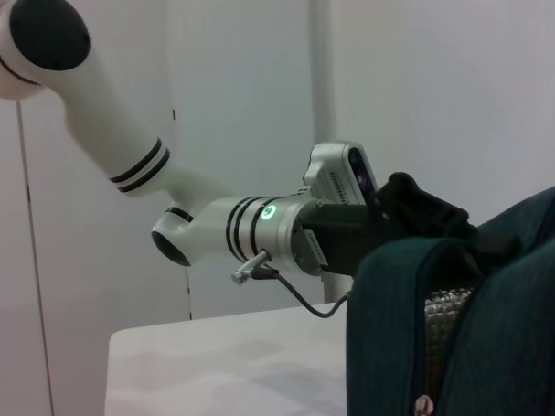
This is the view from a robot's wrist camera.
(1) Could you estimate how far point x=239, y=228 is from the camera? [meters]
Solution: 0.451 meters
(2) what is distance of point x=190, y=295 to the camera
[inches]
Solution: 61.0 inches
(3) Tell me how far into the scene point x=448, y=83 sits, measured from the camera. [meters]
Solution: 0.908 meters
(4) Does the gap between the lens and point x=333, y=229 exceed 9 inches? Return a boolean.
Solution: True
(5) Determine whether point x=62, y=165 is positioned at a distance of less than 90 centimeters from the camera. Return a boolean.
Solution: False
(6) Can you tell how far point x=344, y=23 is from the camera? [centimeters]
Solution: 133.4 centimeters
